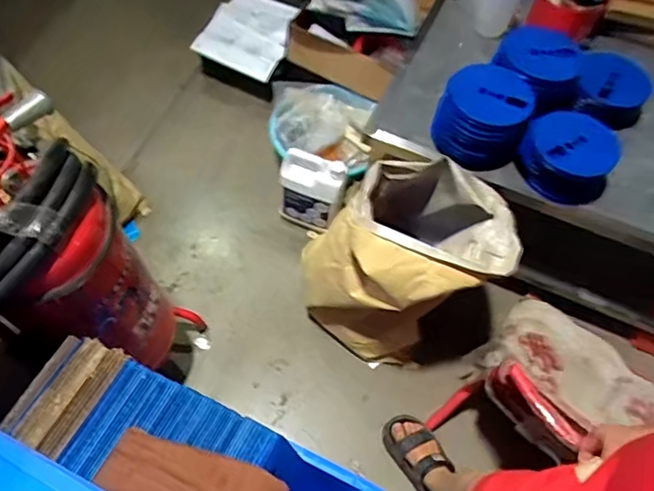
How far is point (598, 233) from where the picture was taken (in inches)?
46.54

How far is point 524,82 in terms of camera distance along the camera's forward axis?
111.5 cm

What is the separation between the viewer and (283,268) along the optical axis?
1.510 m

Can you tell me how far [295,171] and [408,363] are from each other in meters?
0.582

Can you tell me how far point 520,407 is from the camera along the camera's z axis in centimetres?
97.7

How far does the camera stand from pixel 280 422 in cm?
131.1

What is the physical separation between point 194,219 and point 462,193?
0.799 metres

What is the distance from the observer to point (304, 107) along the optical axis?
1.565 meters

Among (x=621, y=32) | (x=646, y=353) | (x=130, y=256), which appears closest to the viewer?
(x=130, y=256)

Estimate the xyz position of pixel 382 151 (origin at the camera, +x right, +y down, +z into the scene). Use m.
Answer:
(0.130, -0.223, 1.255)

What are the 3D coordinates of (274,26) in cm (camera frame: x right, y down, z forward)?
(-16.7, -69.0, 166.2)

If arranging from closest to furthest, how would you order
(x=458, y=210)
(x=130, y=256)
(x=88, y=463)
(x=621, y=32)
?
(x=88, y=463), (x=130, y=256), (x=458, y=210), (x=621, y=32)

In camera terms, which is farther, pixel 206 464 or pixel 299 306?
pixel 299 306

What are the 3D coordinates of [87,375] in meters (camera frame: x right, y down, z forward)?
(-0.363, 0.197, 0.783)

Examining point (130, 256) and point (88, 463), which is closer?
point (88, 463)

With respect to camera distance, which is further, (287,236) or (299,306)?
(287,236)

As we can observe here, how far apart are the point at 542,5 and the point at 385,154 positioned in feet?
1.896

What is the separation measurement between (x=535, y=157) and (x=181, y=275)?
93.6cm

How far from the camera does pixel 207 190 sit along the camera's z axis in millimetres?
1569

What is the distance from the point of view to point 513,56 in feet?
3.749

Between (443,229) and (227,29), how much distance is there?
38.32 inches

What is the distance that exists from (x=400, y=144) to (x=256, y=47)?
700 mm

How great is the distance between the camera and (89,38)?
1935 mm
